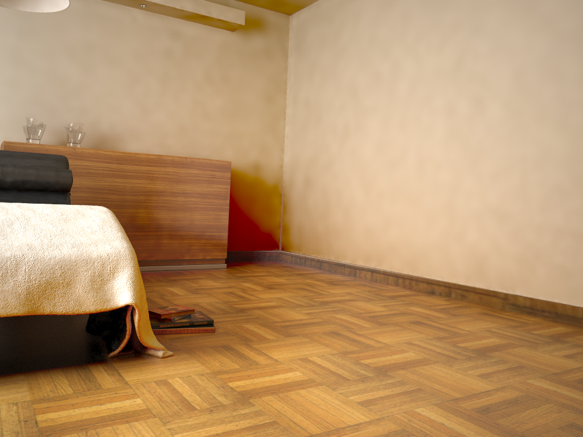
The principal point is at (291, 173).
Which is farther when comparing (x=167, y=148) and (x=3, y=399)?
(x=167, y=148)

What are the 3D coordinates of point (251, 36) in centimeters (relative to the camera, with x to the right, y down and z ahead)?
(-38, -133, 488)

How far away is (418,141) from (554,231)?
113 cm

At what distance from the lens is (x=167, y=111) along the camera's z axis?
4.40 m

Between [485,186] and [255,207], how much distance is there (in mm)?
2371

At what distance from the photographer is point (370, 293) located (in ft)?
10.7

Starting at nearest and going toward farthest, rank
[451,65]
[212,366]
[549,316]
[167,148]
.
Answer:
[212,366] < [549,316] < [451,65] < [167,148]

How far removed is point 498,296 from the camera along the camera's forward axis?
2.92 metres

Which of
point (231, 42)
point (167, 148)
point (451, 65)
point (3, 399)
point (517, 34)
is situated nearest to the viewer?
point (3, 399)

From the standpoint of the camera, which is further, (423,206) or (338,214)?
(338,214)

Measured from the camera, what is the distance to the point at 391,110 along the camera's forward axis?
3781 mm

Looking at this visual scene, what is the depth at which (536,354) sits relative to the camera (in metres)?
1.98

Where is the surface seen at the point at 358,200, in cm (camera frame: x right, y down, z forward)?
(54, 21, 404)

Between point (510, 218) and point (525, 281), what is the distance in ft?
1.17

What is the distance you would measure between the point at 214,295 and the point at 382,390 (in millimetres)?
1621

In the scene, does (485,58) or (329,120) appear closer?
(485,58)

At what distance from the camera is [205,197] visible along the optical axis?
4100mm

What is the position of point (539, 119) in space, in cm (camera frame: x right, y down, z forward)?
(137, -30, 279)

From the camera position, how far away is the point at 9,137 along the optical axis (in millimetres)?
3751

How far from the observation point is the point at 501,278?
115 inches

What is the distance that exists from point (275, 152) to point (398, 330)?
2930mm

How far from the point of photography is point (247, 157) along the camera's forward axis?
4.82 meters

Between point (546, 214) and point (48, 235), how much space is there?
95.4 inches
